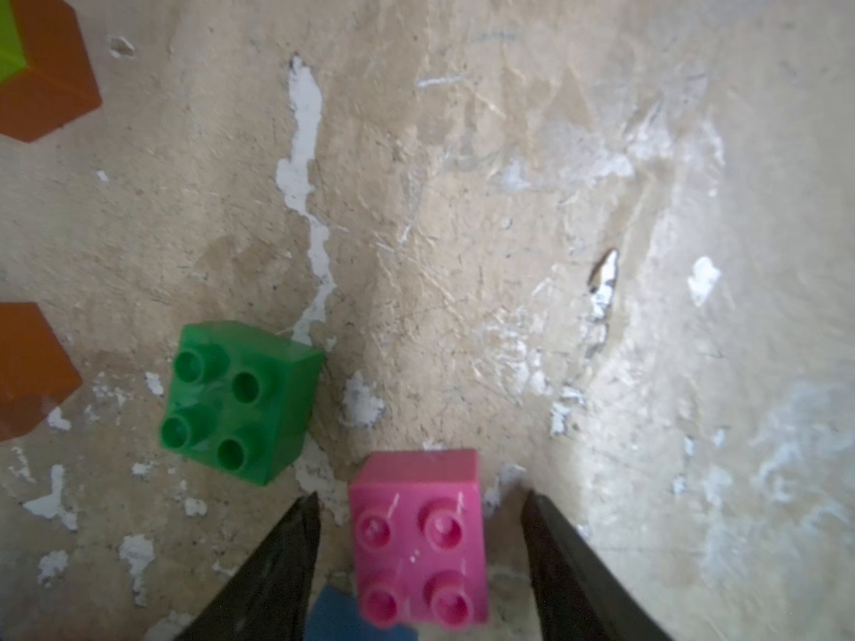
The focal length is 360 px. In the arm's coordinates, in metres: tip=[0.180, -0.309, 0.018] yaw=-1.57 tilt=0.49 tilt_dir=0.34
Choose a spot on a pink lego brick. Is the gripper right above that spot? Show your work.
Pink lego brick: pixel (420, 536)
Where the gripper would land: (426, 517)
Gap right in the picture ≈ 0.000 m
Gap up in the picture ≈ 0.003 m
Picture right, in the arm's axes = (cos(yaw), sin(yaw)) = (cos(-1.57), sin(-1.57)) = (0.001, -1.000)
Picture up, in the arm's axes = (-sin(yaw), cos(yaw)) = (1.000, 0.001)
Move = gap right · picture right + gap up · picture up = 0.000 · (0.001, -1.000) + 0.003 · (1.000, 0.001) = (0.003, 0.000) m
New position = tip + move = (0.180, -0.309) + (0.003, 0.000) = (0.183, -0.309) m
Length of the move = √(0.003² + 0.000²) = 0.003 m
Lined up (within 0.02 m)? 0.003 < 0.02, so yes
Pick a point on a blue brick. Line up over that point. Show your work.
Blue brick: pixel (330, 613)
Where the gripper would land: (426, 517)
Gap right in the picture ≈ -0.028 m
Gap up in the picture ≈ -0.029 m
Picture right, in the arm's axes = (cos(yaw), sin(yaw)) = (cos(-1.57), sin(-1.57)) = (0.001, -1.000)
Picture up, in the arm's axes = (-sin(yaw), cos(yaw)) = (1.000, 0.001)
Move = gap right · picture right + gap up · picture up = -0.028 · (0.001, -1.000) + (-0.029) · (1.000, 0.001) = (-0.029, 0.028) m
New position = tip + move = (0.180, -0.309) + (-0.029, 0.028) = (0.151, -0.281) m
Length of the move = √((-0.029)² + 0.028²) = 0.040 m
Lined up already (within 0.02 m)? 0.040 ≥ 0.02, so no
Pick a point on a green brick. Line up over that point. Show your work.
Green brick: pixel (239, 399)
Where the gripper would land: (426, 517)
Gap right in the picture ≈ -0.044 m
Gap up in the picture ≈ 0.031 m
Picture right, in the arm's axes = (cos(yaw), sin(yaw)) = (cos(-1.57), sin(-1.57)) = (0.001, -1.000)
Picture up, in the arm's axes = (-sin(yaw), cos(yaw)) = (1.000, 0.001)
Move = gap right · picture right + gap up · picture up = -0.044 · (0.001, -1.000) + 0.031 · (1.000, 0.001) = (0.031, 0.044) m
New position = tip + move = (0.180, -0.309) + (0.031, 0.044) = (0.211, -0.265) m
Length of the move = √(0.031² + 0.044²) = 0.054 m
Lined up already (within 0.02 m)? 0.054 ≥ 0.02, so no
